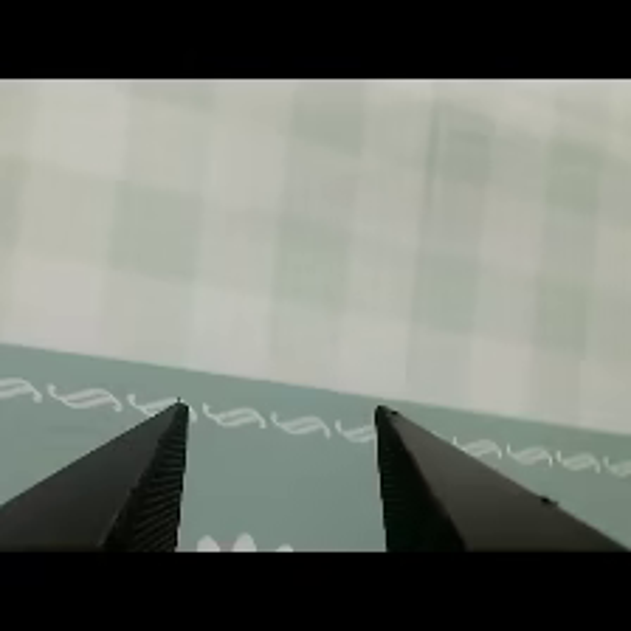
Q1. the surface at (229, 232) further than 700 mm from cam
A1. No

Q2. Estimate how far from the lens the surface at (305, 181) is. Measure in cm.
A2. About 33.9 cm from the camera.

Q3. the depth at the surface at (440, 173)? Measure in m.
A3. The camera is 0.365 m from the surface at (440, 173).

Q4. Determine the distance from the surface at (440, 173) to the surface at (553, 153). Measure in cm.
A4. Around 7.7 cm, point to point.

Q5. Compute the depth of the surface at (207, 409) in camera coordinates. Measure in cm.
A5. Somewhere near 31.9 cm.

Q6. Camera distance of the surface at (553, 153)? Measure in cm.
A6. Roughly 39.0 cm.

